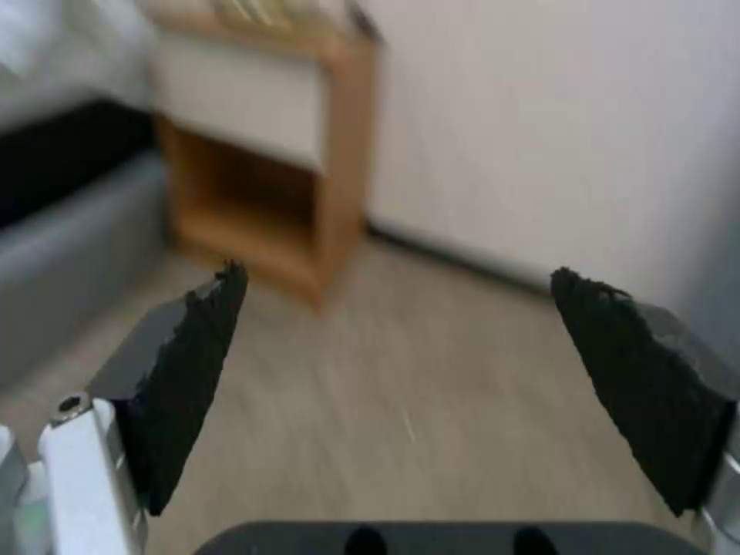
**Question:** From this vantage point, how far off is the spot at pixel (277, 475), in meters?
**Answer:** Around 0.591 meters.

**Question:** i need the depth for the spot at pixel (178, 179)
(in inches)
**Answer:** I'd say 34.1 inches.

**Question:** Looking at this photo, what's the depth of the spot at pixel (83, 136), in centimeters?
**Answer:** Estimated at 69.1 centimeters.

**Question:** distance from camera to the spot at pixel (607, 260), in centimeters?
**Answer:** I'd say 93.8 centimeters.

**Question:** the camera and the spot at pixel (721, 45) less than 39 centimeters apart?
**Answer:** No.

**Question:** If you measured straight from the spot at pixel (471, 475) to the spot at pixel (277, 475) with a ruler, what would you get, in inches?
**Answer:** They're about 12.7 inches apart.

